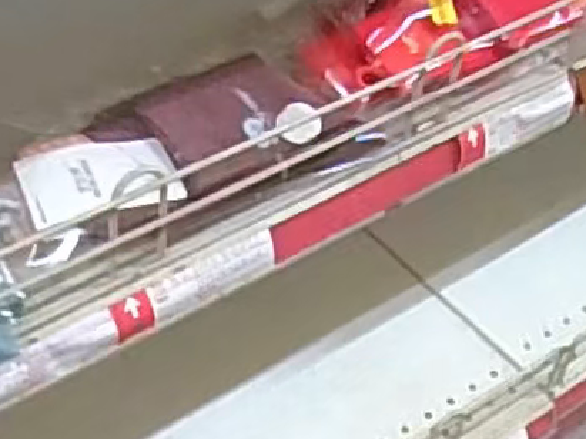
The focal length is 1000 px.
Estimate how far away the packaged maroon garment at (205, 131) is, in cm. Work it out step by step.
Endpoints: (26, 154), (384, 136)
Real size ≈ 19.5 cm
Size in pixels = sqrt((384 - 26)^2 + (154 - 136)^2) = 358 px
Distance = focal length * real size / size in pixels = 1000 * 19.5 / 358 = 54.5 cm
